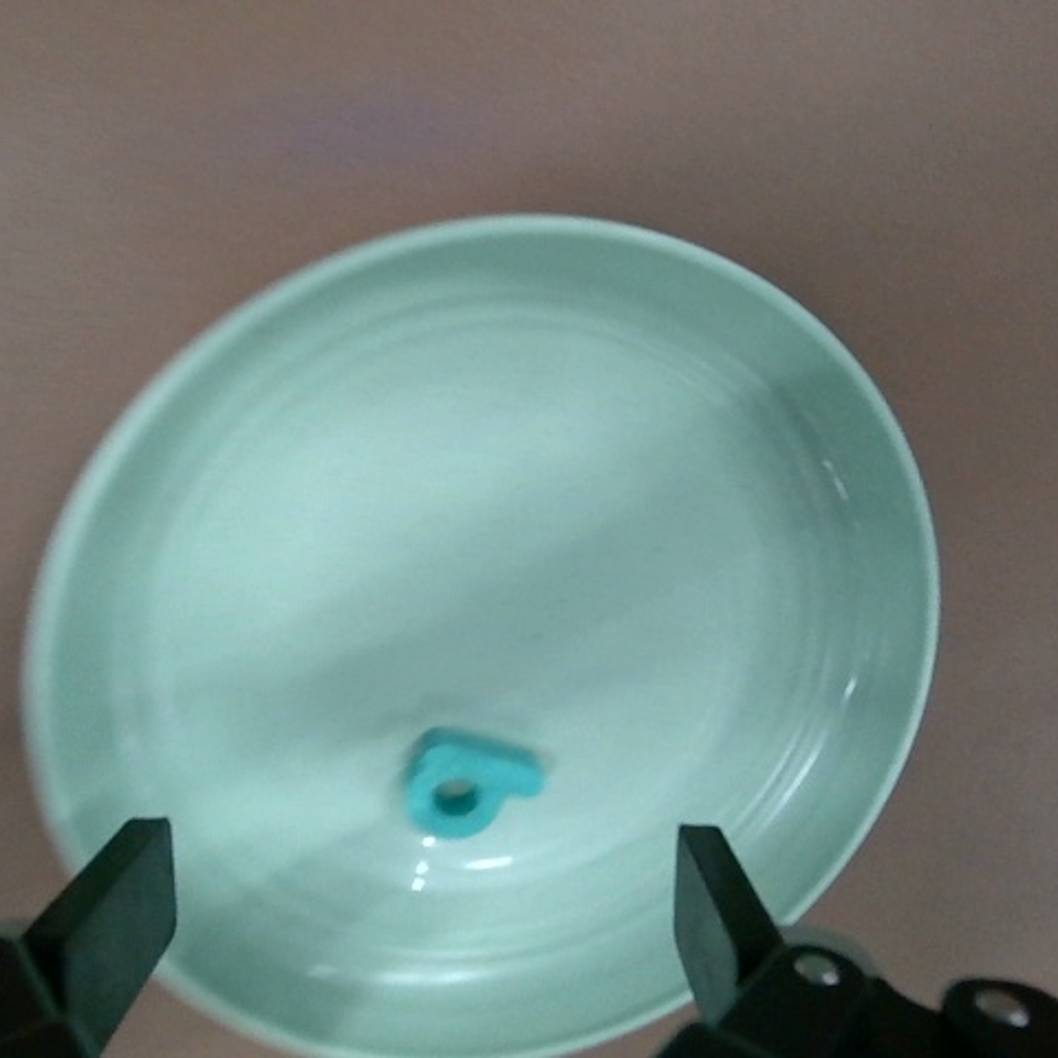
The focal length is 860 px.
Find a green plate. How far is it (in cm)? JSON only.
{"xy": [483, 441], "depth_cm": 18.6}
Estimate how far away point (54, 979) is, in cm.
11.2
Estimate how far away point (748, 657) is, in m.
0.213
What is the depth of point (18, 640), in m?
0.184
